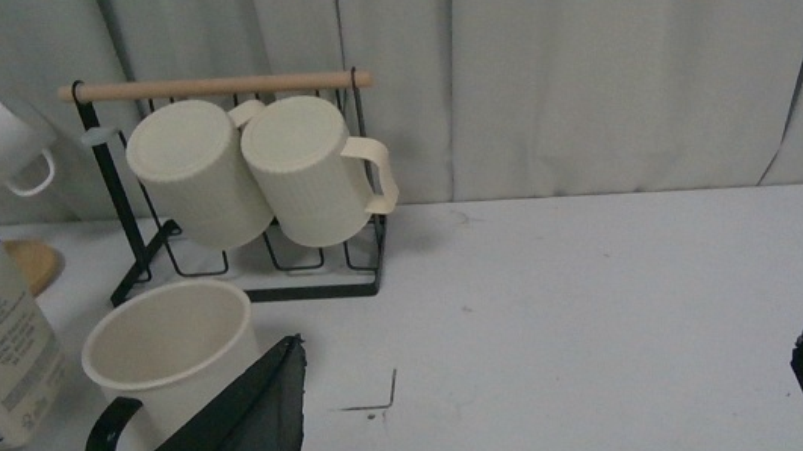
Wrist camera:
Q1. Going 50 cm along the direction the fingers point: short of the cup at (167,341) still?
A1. No

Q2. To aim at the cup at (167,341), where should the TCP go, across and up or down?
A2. Left 21.9 cm; down 21.4 cm

